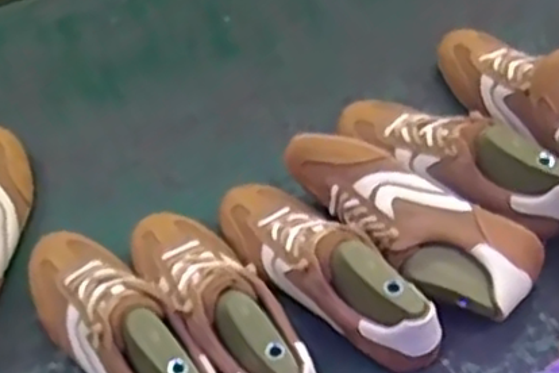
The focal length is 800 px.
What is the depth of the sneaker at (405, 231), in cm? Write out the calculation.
Edges: (283, 155), (530, 292)
Real size parallel to the image plane ≈ 26.9 cm
Size in pixels = √((530 - 283)² + (292 - 155)²) = 282 px
Depth = focal length × real size / size in pixels = 800 × 26.9 / 282 = 76.3 cm
